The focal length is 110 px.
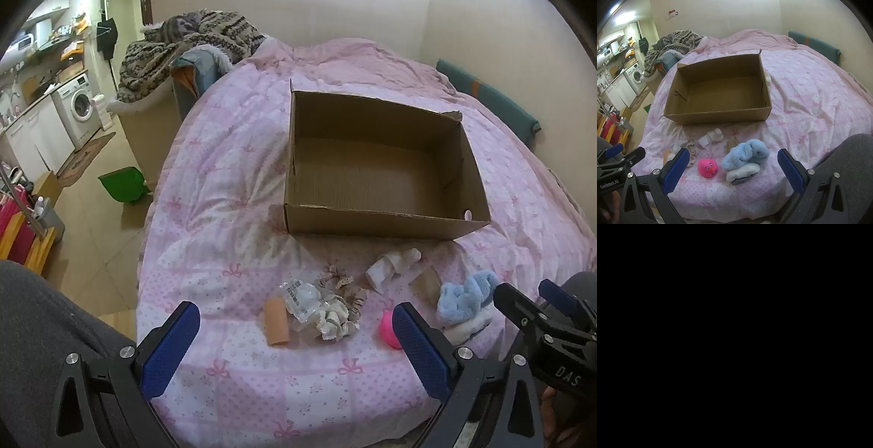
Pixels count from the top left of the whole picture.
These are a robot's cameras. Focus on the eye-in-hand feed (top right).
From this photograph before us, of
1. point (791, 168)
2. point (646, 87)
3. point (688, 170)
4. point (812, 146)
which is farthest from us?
point (646, 87)

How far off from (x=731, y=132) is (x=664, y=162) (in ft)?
0.690

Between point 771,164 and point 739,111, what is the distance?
12.9 centimetres

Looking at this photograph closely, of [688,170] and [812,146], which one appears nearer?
[812,146]

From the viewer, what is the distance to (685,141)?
284 mm

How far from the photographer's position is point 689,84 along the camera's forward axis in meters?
0.385

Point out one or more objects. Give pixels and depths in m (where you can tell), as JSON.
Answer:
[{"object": "white crumpled cloth", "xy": [710, 138], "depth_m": 0.262}, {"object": "teal headboard", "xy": [814, 44]}, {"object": "empty cardboard box", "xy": [717, 116], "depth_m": 0.255}, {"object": "blue plush slipper", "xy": [746, 154], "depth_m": 0.170}, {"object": "pink rubber duck", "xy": [708, 168], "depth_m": 0.191}]

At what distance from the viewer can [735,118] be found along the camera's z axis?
0.887 feet

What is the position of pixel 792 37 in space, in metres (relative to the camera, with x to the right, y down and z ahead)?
(0.806, -1.152, 0.978)

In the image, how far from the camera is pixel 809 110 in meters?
0.291

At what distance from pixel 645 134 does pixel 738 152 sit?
1.371ft

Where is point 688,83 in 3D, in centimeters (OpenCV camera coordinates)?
(-18.1, -14.3, 37.8)

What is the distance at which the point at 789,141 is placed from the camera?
22.4cm

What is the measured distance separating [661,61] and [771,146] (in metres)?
0.710

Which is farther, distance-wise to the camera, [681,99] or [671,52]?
[671,52]

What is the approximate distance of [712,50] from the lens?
2.989ft

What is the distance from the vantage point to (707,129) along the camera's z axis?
0.302 m

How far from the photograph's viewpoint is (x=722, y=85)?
0.367 metres
